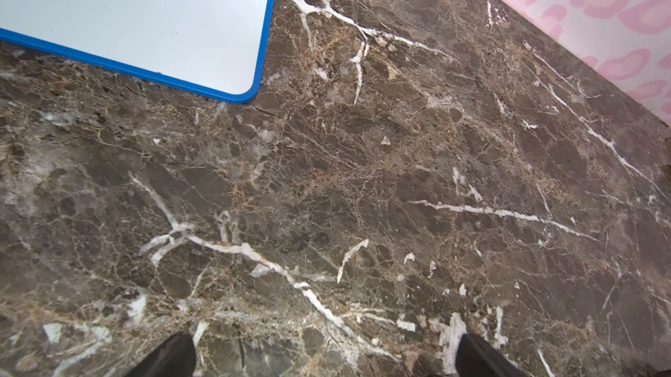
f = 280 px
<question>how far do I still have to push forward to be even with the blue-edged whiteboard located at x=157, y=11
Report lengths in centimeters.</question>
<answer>18.5</answer>
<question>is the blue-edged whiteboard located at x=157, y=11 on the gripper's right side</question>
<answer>no</answer>
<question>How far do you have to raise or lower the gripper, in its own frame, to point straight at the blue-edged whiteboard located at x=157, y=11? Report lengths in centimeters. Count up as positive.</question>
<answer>10.6</answer>
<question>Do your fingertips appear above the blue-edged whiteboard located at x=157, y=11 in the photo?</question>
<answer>no</answer>
